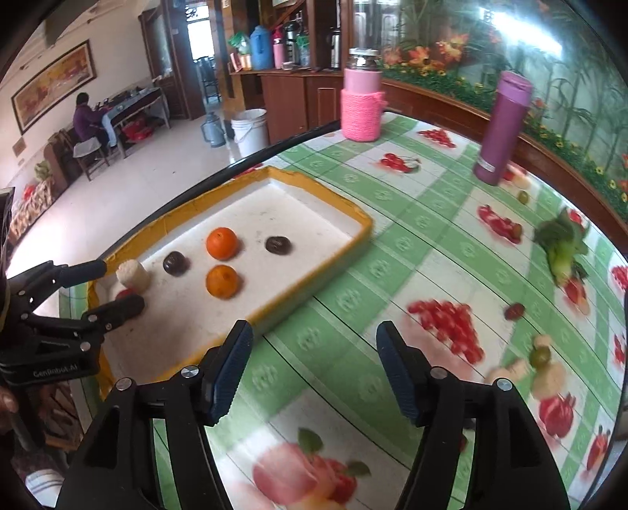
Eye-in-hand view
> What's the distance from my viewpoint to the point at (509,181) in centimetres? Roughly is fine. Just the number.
35
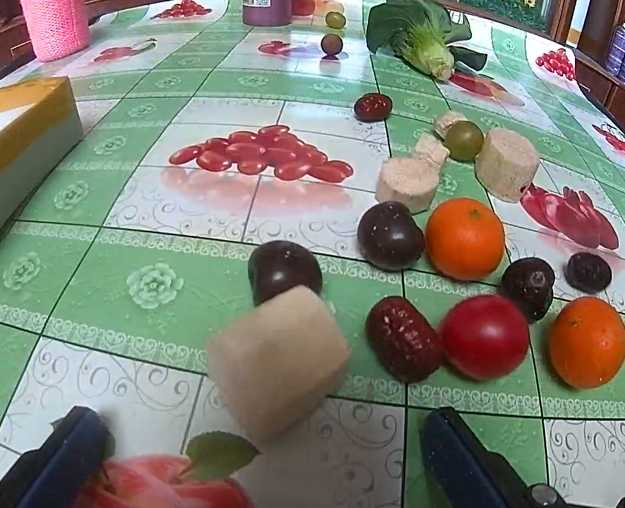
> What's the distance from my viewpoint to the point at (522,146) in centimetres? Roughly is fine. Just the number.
19
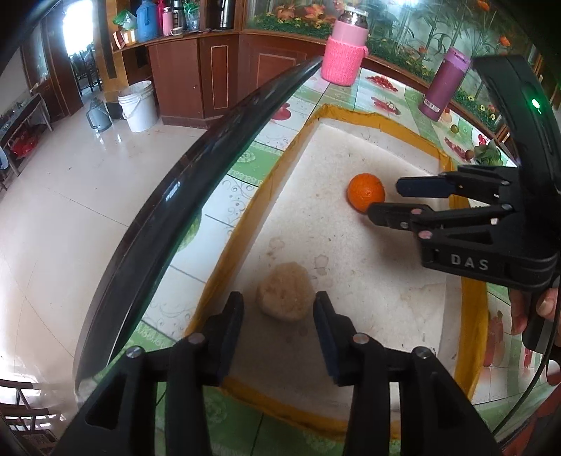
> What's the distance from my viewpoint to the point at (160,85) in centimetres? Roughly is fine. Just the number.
103
